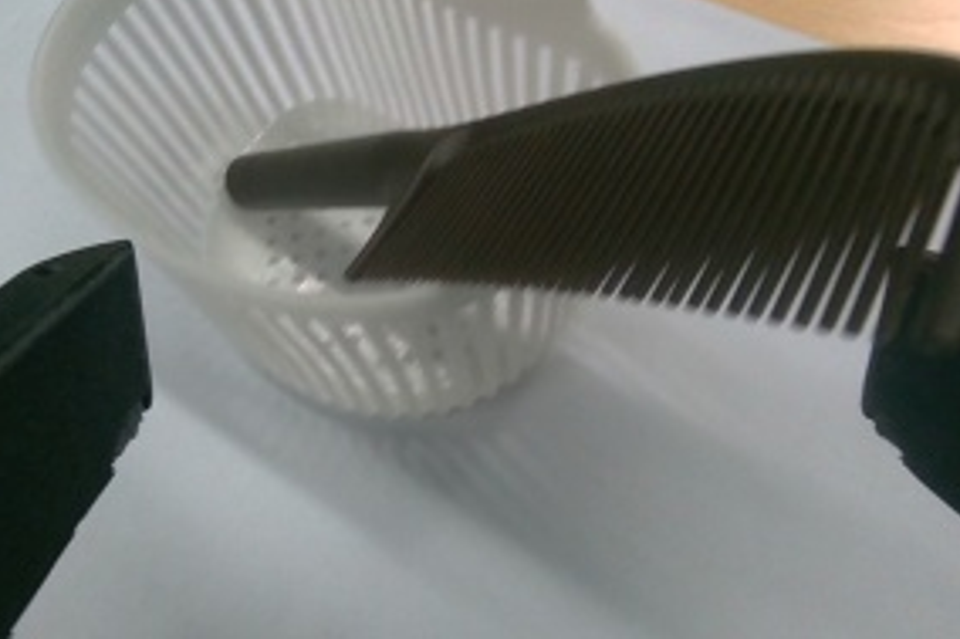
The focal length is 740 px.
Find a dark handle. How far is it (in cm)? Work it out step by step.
Location: (353, 174)
Edges: (335, 142), (337, 203)
Apparent span = √((337 − 335)² + (203 − 142)²) = 61 px
Actual span ≈ 1.6 cm
Depth = focal length × actual span ÷ apparent span = 740 × 1.6 ÷ 61 = 19.4 cm
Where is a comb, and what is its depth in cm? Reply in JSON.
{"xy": [728, 187], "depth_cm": 10.1}
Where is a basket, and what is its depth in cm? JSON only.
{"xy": [265, 28], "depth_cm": 22.8}
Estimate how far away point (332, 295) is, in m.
0.131
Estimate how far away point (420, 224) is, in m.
0.142
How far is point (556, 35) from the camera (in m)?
0.163
